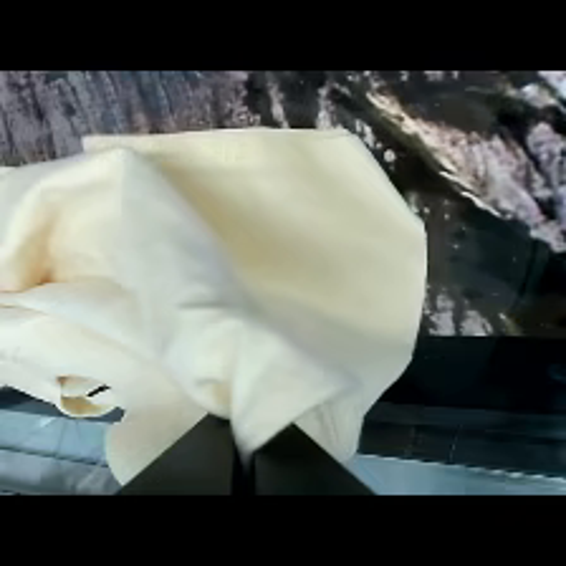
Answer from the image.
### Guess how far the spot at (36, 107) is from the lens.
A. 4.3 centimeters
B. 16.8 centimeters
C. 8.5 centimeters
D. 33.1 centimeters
D

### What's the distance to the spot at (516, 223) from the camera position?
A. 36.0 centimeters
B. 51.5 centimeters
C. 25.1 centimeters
C

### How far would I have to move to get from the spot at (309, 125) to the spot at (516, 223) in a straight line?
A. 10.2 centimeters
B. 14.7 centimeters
A

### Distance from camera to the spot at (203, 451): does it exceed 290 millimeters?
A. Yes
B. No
B

